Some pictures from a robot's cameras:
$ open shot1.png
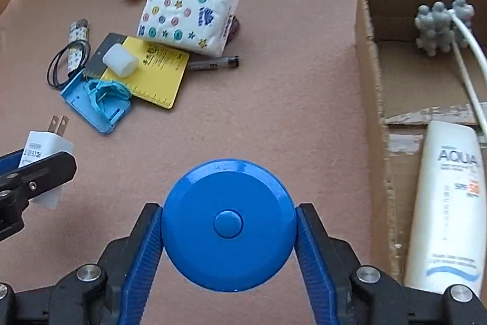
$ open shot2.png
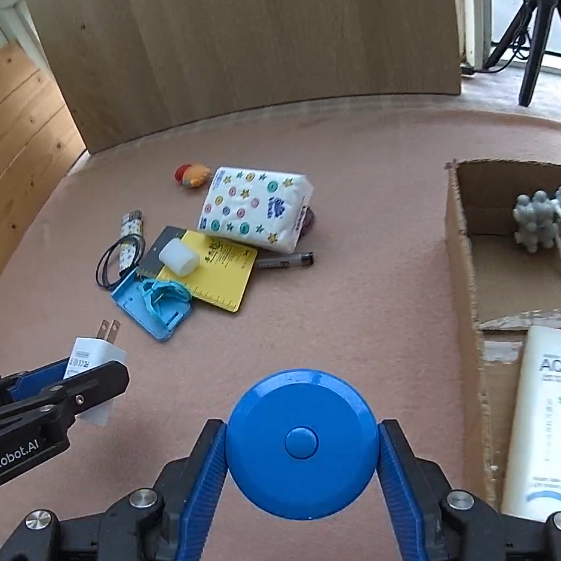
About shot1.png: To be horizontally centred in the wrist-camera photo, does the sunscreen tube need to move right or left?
left
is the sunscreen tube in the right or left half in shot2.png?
right
